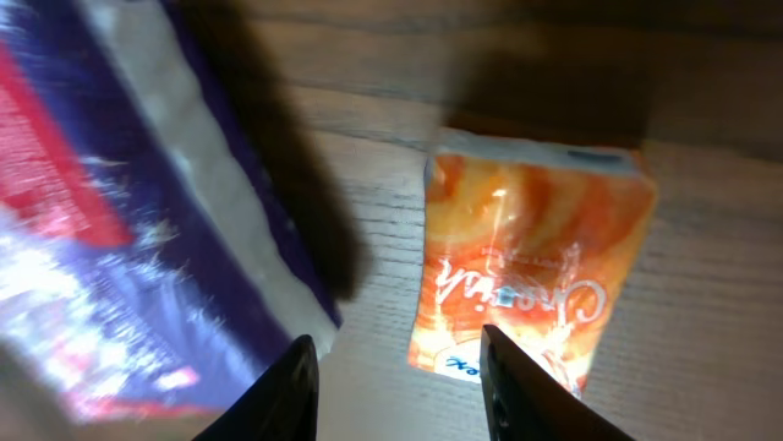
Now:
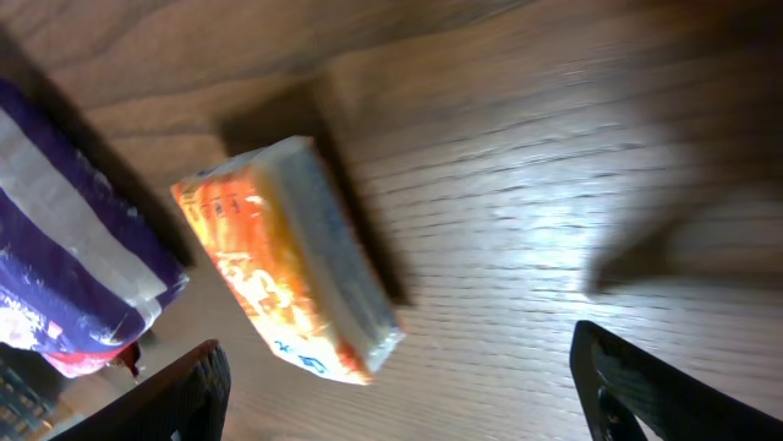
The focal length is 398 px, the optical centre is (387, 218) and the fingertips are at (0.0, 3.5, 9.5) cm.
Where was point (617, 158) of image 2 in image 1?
out of view
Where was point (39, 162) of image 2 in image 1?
[217, 142]
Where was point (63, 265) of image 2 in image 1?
[249, 297]
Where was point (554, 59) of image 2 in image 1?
out of view
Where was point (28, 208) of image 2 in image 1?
[212, 209]
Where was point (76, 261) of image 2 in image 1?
[258, 292]
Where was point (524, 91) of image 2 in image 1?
out of view
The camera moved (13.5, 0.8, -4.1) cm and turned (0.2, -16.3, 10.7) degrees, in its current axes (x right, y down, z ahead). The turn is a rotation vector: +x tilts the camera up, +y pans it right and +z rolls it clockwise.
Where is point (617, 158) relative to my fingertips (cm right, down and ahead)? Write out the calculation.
Same point in image 1: out of view, so can't triangulate
Depth by eye ≈ 8.3 cm
Right of the camera = (x - centre x) × depth / focal length = (617 - 387) × 8.3 / 398 = 4.8 cm
Down from the camera = (y - centre y) × depth / focal length = (158 - 218) × 8.3 / 398 = -1.3 cm
Offset = (right, down, depth) - fingertips = (4.8, -1.3, 8.3) - (0.0, 3.5, 9.5) = (4.8, -4.8, -1.2) cm
Is that point where the fingertips would close? no
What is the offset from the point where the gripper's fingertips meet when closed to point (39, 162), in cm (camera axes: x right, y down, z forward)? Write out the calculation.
Same point in image 1: (217, 142)
Lens distortion: small
Without the rotation = (217, 142) rotated by (-0.2, 16.3, -10.7) degrees = (329, 170)
Parallax in x = 329 - 39 = 290 px
Pixels from centre = 329 - 387 = -58 px
Depth = (focal length × move right - pixels from centre × move ahead) / parallax = (398 × 13.5 - (-58) × (-4.1)) / 290 = (5373 - 237.8) / 290 = 5135.2 / 290 = 17.7 cm
Right of the camera ≈ -15.7 cm
Down from the camera ≈ -2.5 cm
Offset = (right, down, depth) - fingertips = (-15.7, -2.5, 17.7) - (0.0, 3.5, 9.5) = (-15.7, -6.0, 8.2) cm
Is that point where the fingertips would close? no
